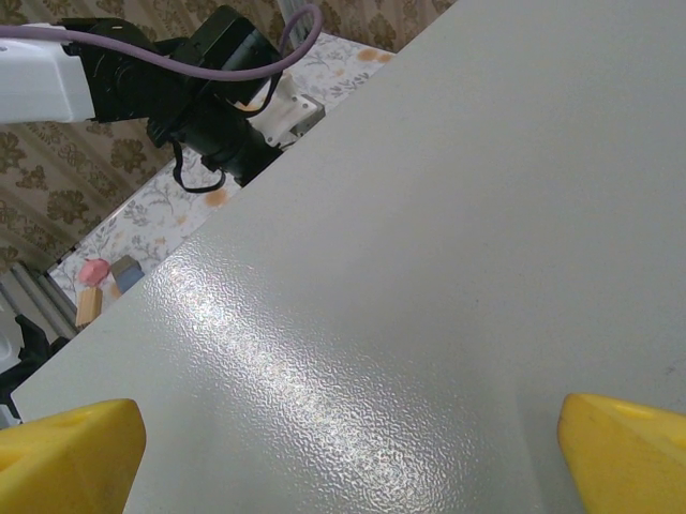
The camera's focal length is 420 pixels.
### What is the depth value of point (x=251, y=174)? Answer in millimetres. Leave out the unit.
454

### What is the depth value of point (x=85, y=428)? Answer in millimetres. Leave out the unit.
75

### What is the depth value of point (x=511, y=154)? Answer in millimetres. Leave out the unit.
171

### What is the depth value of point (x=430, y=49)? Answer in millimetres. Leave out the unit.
217

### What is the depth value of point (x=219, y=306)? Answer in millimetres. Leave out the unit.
164

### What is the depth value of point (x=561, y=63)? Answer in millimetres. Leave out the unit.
191

